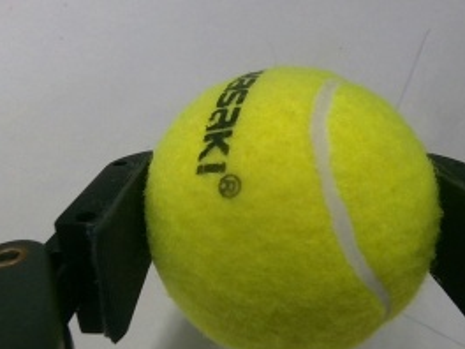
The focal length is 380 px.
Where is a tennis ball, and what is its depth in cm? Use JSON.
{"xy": [293, 210], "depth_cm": 7.2}
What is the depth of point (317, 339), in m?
0.077
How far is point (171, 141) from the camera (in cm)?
8.5
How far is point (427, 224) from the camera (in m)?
0.082
